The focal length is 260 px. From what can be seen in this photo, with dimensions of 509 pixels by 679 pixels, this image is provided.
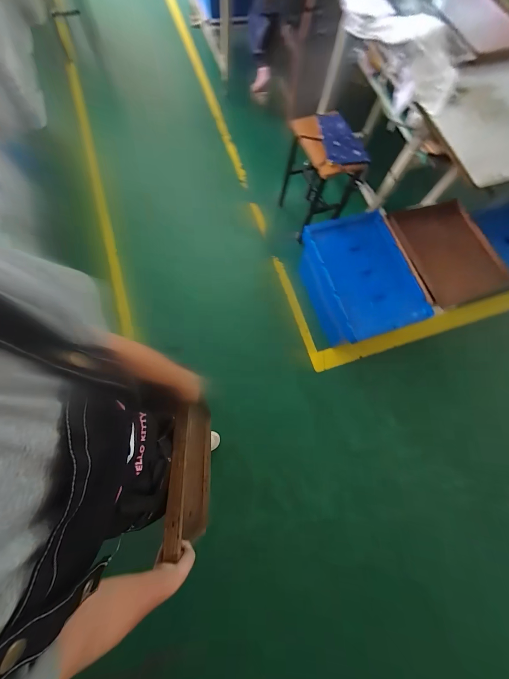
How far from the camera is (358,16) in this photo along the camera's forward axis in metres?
0.997

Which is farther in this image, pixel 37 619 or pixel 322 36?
pixel 322 36

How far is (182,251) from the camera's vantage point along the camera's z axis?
2.277 m

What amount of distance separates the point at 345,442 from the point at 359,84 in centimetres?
176.4

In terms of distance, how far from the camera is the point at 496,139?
855mm

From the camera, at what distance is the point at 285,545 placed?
3.709ft

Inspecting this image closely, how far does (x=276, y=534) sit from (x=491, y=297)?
1602mm

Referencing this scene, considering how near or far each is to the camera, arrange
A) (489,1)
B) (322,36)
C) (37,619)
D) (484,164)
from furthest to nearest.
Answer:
(322,36)
(489,1)
(484,164)
(37,619)

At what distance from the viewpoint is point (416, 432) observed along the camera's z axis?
119.9 centimetres

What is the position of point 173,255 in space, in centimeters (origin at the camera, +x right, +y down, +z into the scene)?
(-73.0, -75.8, 237.9)

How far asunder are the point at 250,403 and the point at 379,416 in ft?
2.124

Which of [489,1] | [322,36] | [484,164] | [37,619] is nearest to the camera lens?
[37,619]

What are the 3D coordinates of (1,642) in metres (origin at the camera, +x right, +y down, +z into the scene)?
(-0.157, 0.187, 0.164)

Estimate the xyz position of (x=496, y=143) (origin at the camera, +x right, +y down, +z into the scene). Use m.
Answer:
(0.780, -0.633, 0.854)

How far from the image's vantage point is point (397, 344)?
1.379 m

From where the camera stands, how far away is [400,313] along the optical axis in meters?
1.134

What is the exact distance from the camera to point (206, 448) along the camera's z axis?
1023mm

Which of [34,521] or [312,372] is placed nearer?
[34,521]

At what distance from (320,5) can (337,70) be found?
253 mm

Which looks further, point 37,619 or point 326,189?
point 326,189

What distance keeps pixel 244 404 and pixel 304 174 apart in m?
1.254

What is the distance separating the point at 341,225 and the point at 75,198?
1950 millimetres

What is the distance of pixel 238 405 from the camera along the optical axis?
142.5 centimetres
